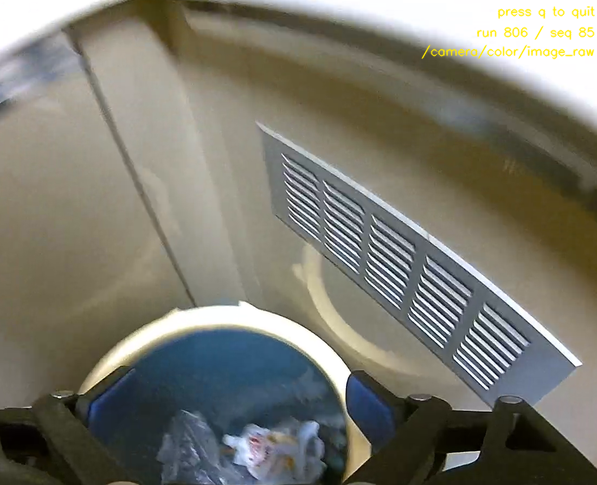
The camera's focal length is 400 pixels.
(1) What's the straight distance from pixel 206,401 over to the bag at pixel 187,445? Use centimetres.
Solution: 6.3 centimeters
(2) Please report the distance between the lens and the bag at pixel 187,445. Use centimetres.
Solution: 45.3 centimeters
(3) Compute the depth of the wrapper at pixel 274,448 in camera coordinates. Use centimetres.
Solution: 48.7 centimeters
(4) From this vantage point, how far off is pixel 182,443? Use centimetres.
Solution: 45.3 centimeters
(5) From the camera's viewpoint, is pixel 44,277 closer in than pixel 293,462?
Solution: Yes
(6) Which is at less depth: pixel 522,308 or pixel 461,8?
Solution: Pixel 461,8
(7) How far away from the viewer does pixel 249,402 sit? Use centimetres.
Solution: 49.1 centimeters
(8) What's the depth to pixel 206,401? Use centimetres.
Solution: 47.8 centimeters
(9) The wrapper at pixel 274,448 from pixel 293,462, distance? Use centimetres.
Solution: 4.4 centimeters
